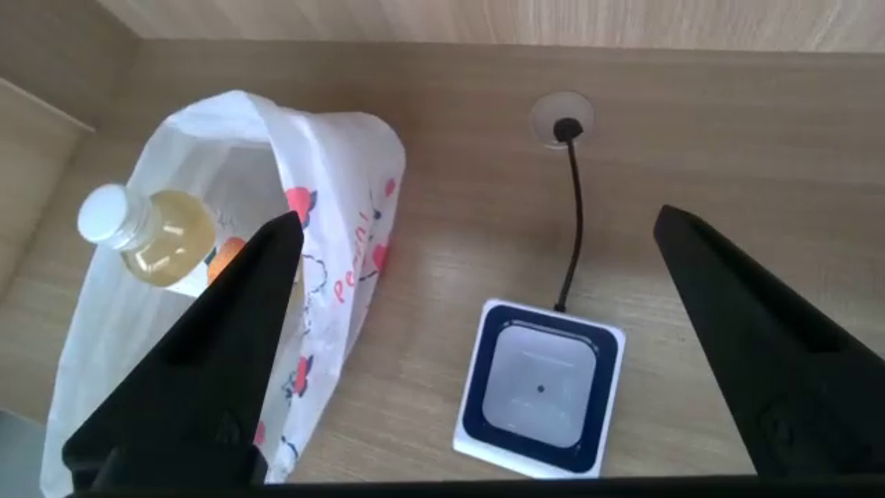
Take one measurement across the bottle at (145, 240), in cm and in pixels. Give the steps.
Actual size ≈ 6.0 cm
Opposite edges: (135, 275), (160, 191)
Size in the image = √((160 - 135)² + (275 - 191)²) = 88 px
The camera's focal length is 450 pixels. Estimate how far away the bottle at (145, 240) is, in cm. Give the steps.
Depth = focal length · actual size / size in the image = 450 · 6.0 / 88 = 30.7 cm
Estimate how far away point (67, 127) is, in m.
0.567
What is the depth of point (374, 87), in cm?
49.5
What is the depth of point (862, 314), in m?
0.310
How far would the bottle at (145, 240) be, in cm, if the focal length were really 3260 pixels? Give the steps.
Depth = focal length · actual size / size in the image = 3260 · 6.0 / 88 = 222.3 cm
